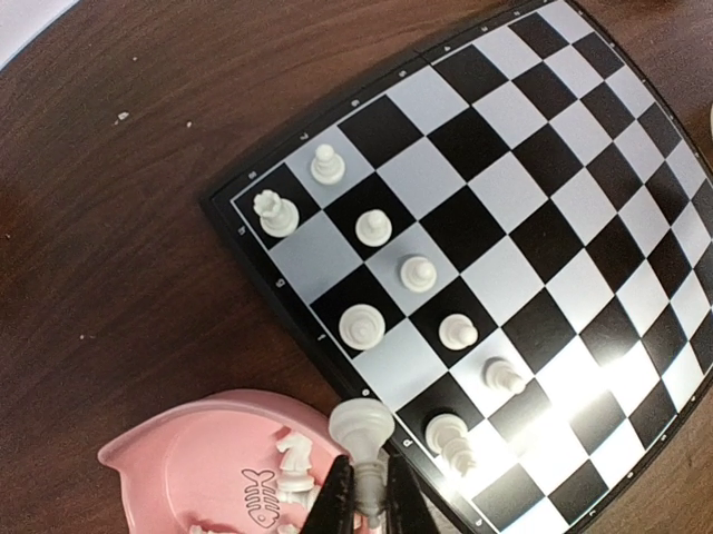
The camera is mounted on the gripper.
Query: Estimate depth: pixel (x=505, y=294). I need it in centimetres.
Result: Approx. 16.9 cm.
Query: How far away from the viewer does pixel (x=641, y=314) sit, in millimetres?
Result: Approx. 169 mm.
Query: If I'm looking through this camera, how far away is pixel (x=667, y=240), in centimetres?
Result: Approx. 17.3 cm.
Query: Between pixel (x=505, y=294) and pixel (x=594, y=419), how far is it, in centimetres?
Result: Approx. 8.8 cm.
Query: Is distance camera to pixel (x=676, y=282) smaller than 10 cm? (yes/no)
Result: No.
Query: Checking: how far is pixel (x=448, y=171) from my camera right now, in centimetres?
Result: Approx. 17.4 cm.
